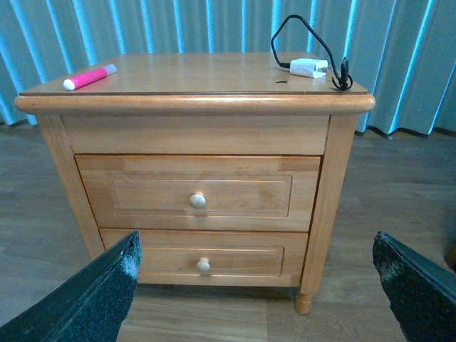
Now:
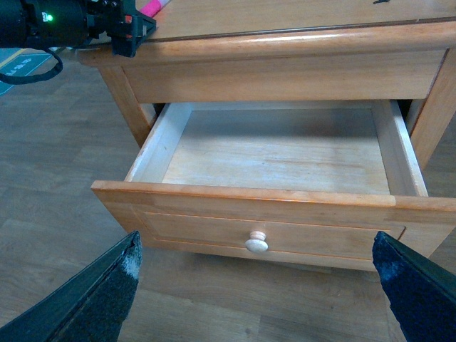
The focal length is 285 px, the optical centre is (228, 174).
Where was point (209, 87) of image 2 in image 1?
[143, 139]
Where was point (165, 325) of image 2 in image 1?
out of view
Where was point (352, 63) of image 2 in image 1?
[263, 122]
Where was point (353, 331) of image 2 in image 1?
out of view
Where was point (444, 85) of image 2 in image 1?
[334, 144]
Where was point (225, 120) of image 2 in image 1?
hidden
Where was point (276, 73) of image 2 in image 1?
[202, 128]
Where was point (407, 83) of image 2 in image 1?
[307, 140]
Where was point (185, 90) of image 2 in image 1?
[120, 141]
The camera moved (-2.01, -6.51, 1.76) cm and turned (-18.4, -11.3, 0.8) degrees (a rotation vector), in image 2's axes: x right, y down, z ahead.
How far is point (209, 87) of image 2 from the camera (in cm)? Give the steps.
Match in image 1: (143, 139)
Lens distortion: small
Without the rotation = (143, 139) rotated by (18.4, 11.3, -0.8) degrees = (196, 43)
Disparity in y = 43 - 87 = -44 px
Pixels from centre = 43 - 174 = -131 px
Depth = (focal length * move down - pixels from centre * move ahead) / disparity = (285 * (-6.51) - (-131) * 1.76) / (-44) = (-1855.35 - (-230.56)) / (-44) = -1624.79 / (-44) = 36.9 cm
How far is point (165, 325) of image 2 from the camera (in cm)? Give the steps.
Match in image 1: out of view, so can't triangulate
Depth ~ 59.3 cm
